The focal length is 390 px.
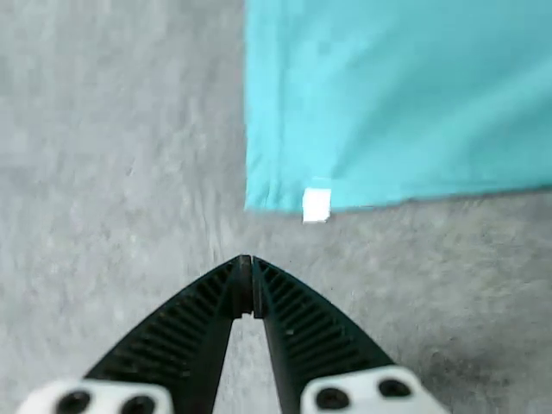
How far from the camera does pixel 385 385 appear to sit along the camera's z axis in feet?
0.250

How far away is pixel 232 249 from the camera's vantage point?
0.800 ft

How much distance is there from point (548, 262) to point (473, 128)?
89 mm

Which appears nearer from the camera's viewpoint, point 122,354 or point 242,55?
point 122,354

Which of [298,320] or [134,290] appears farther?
[134,290]

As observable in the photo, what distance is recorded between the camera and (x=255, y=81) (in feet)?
0.739

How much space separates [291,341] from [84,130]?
0.668 ft

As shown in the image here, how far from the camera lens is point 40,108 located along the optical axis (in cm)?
24.1

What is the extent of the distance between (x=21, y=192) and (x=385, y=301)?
23.9cm

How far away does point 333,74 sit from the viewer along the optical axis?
8.67 inches

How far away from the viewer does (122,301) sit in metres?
0.258

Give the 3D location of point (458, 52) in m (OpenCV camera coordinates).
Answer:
(0.103, -0.081, 0.212)

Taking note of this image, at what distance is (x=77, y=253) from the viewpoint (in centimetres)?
25.6

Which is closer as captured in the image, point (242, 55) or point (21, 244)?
point (242, 55)

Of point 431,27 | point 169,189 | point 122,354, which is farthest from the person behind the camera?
point 169,189

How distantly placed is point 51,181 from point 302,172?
0.517ft

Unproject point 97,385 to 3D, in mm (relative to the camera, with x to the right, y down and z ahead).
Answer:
(-32, 34, 75)

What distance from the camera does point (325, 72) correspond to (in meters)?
0.220

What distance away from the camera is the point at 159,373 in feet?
0.268

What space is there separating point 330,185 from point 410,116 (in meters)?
0.058

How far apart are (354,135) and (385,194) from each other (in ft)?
0.127

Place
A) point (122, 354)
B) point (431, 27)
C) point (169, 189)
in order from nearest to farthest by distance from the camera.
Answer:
point (122, 354), point (431, 27), point (169, 189)

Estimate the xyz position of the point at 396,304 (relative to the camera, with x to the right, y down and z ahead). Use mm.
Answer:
(79, 61, 239)
